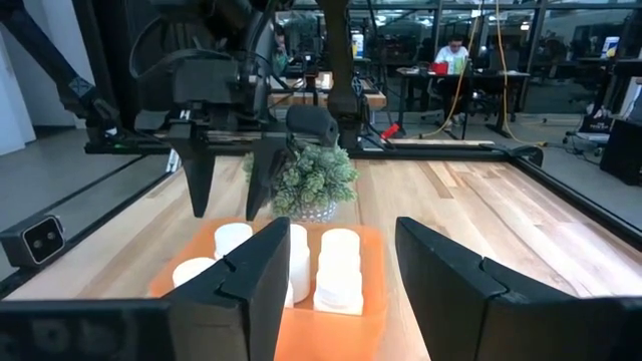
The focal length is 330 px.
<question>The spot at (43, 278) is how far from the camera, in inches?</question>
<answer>14.3 inches.</answer>
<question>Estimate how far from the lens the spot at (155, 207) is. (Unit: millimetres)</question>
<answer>Roughly 527 millimetres.</answer>
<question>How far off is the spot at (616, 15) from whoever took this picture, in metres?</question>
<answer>That's 3.461 metres.</answer>
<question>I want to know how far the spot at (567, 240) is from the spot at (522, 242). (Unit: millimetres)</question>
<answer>65 millimetres</answer>
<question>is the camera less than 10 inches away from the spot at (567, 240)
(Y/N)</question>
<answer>N</answer>
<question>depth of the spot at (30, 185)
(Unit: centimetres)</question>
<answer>The depth is 287.2 centimetres.</answer>
